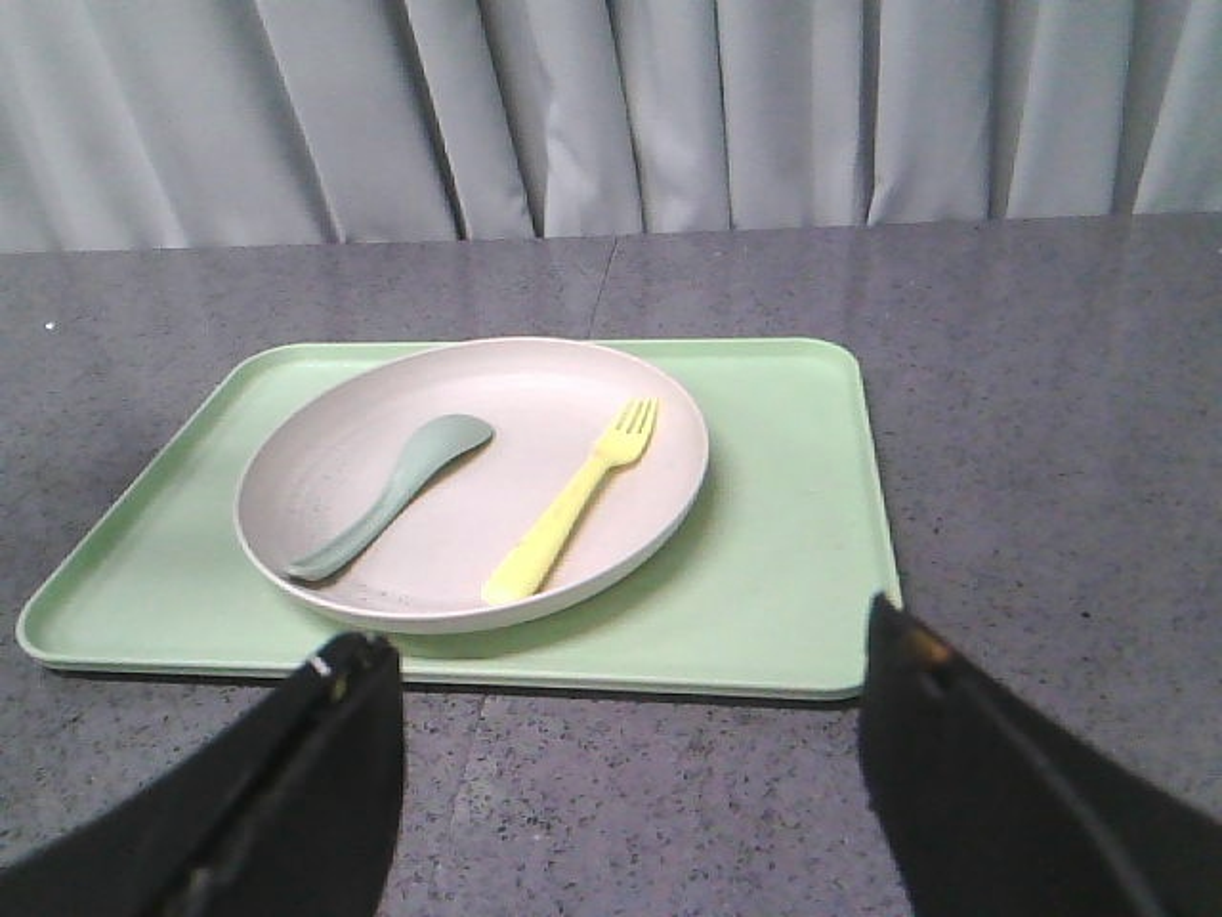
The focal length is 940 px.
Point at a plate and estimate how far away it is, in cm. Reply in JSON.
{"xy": [548, 392], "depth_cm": 53.6}
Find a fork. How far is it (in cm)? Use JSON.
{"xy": [621, 444], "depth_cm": 49.0}
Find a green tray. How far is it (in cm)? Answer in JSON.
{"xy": [749, 606], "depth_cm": 39.6}
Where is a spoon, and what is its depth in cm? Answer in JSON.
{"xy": [447, 438], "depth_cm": 49.3}
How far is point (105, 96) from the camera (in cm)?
75.3
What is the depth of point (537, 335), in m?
0.63
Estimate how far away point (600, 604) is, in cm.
40.4
